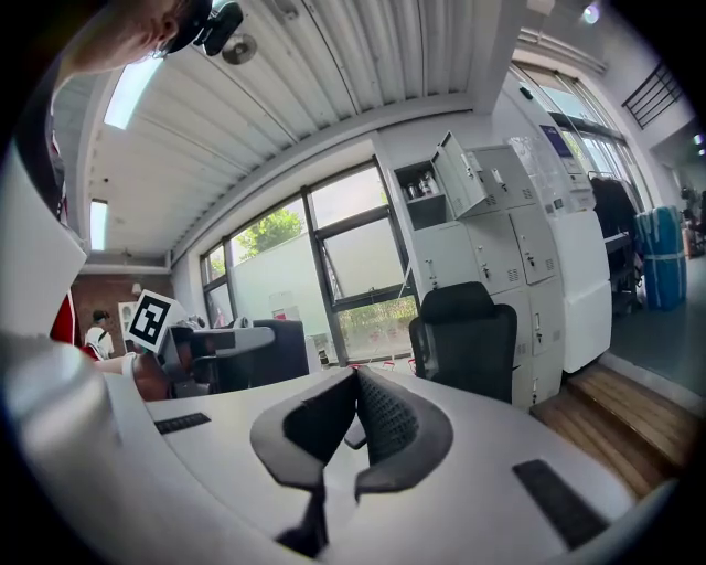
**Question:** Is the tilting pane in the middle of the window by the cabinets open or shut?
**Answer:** The pane is tilted open.

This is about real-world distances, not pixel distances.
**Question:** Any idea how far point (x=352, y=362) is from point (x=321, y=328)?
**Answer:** 0.54 m.

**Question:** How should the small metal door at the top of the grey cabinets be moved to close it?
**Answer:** Swing it gently on its hinge

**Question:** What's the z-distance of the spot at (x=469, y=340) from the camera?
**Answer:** 0.70 m.

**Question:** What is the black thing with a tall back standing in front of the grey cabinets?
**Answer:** An office chair

